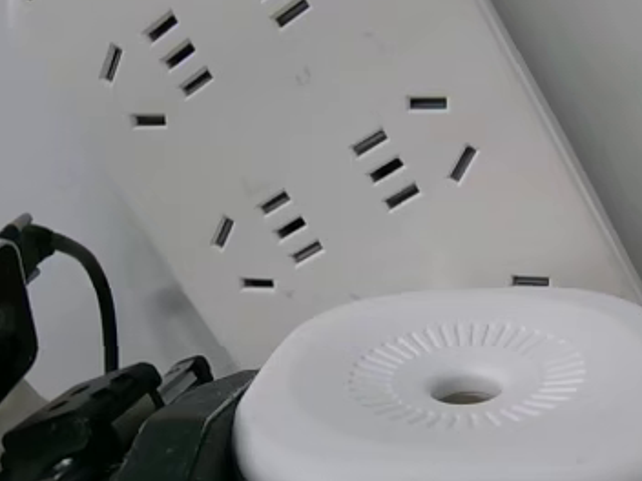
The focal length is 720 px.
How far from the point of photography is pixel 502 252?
143mm

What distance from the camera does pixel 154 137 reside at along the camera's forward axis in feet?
0.545

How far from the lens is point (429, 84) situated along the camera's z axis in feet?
0.460

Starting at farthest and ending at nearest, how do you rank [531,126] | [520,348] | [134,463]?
[531,126], [520,348], [134,463]

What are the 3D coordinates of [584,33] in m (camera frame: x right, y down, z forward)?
(0.061, -0.047, 0.162)

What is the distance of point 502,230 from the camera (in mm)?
142

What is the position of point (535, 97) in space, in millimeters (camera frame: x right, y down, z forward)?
(41, -27, 136)

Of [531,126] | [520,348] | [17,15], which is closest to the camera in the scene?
[520,348]

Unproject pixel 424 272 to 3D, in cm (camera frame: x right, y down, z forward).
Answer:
(2.2, 0.7, 15.1)

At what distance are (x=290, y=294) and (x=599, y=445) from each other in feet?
0.351

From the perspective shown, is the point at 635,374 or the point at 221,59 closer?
the point at 635,374

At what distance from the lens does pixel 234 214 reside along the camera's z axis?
165 millimetres

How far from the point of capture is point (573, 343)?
0.299 feet

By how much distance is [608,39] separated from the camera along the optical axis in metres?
0.160

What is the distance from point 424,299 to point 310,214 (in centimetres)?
5.1

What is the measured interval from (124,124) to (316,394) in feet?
0.340

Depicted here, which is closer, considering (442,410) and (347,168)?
(442,410)

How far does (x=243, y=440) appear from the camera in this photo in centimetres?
7.8

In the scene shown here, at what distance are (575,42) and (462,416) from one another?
0.387ft

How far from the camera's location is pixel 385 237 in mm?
152

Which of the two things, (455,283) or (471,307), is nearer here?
(471,307)

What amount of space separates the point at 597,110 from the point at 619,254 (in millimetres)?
46
